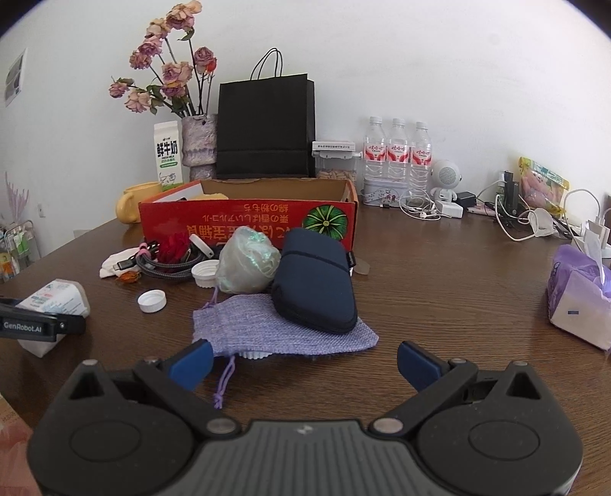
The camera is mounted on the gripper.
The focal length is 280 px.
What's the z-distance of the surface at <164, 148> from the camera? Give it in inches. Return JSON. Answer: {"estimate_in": 25.7}
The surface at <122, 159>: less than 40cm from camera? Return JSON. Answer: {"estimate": false}
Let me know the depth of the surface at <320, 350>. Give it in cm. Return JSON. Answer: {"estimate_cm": 20.0}
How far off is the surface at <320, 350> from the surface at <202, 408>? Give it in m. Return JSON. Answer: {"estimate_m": 0.145}
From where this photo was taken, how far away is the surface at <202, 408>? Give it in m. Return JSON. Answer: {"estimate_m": 0.061}
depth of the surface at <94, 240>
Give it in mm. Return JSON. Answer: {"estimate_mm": 457}
